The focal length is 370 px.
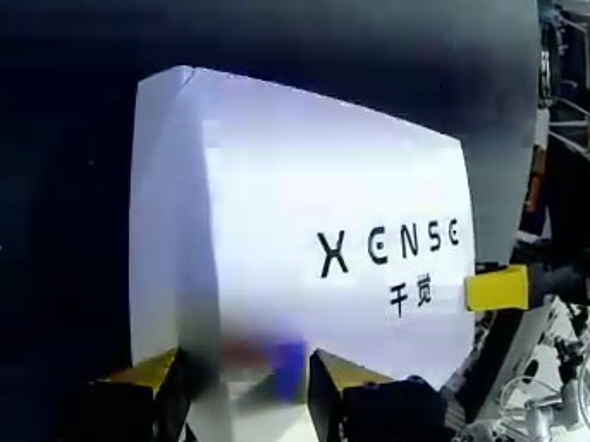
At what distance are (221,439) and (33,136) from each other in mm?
119

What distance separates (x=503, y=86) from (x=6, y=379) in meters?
0.531

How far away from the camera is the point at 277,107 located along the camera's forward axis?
11.3 cm

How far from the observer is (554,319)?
339.6 centimetres

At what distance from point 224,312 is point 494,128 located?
16.14 inches

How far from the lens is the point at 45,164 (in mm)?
106

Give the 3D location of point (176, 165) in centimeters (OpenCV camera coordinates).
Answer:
(-3.4, -1.6, 10.0)

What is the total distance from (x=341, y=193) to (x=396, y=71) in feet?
0.472

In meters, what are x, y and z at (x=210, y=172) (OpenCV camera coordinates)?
(-0.022, -0.013, 0.094)

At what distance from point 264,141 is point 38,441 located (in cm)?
17.6

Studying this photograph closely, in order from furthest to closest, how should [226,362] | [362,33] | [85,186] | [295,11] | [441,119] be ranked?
[441,119] > [362,33] > [295,11] > [85,186] > [226,362]

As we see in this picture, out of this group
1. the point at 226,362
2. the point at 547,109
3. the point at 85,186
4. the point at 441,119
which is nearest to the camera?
the point at 226,362

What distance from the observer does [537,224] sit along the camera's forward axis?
3.595 m

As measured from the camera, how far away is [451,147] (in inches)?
8.12

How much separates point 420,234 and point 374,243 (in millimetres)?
40

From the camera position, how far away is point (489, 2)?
32.6 cm

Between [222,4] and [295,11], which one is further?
[295,11]

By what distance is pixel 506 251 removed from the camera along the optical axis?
0.553 meters

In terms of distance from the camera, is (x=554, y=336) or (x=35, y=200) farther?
(x=554, y=336)

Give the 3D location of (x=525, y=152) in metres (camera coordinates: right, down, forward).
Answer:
(0.391, -0.113, 0.516)

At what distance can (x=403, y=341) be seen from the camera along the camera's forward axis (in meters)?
0.149

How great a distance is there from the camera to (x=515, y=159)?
18.65 inches

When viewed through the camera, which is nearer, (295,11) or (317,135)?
(317,135)
